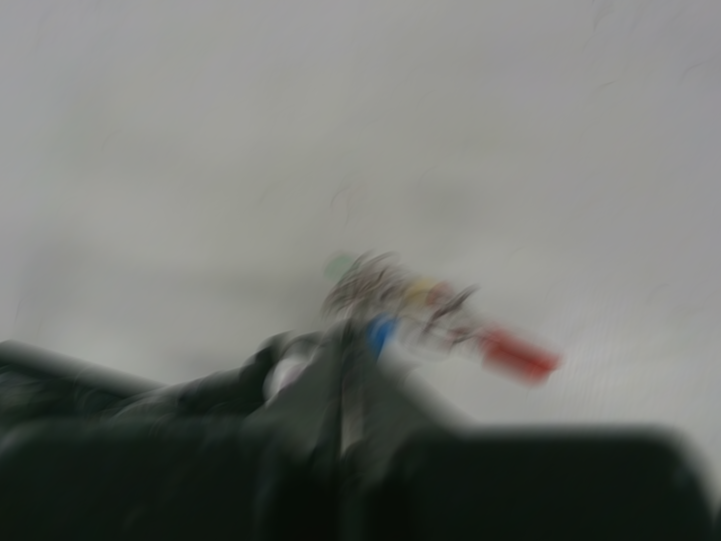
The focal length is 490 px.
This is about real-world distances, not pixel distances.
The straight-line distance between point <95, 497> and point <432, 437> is 2.2 centimeters.
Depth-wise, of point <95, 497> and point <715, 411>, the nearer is point <95, 497>.
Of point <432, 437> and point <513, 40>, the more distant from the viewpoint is point <513, 40>.
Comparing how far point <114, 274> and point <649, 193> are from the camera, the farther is point <114, 274>.
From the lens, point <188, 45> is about 55.3 centimeters away.
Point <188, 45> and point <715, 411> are 62.0 centimeters apart.
